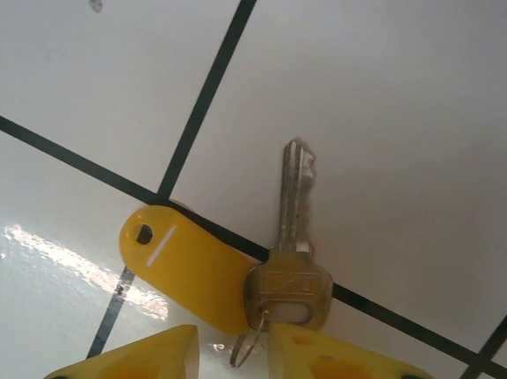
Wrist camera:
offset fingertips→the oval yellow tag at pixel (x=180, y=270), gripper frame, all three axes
Reaching the oval yellow tag at pixel (x=180, y=270) means the fingers travel 0.6 inches to the left, 0.5 inches up and 0.5 inches forward.
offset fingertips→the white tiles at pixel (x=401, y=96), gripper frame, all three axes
Reaching the white tiles at pixel (x=401, y=96) means the fingers travel 1.6 inches to the right, 2.4 inches up and 0.8 inches forward.
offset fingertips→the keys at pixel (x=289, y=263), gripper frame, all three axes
Reaching the keys at pixel (x=289, y=263) means the fingers travel 0.6 inches to the right, 0.7 inches up and 0.4 inches forward.
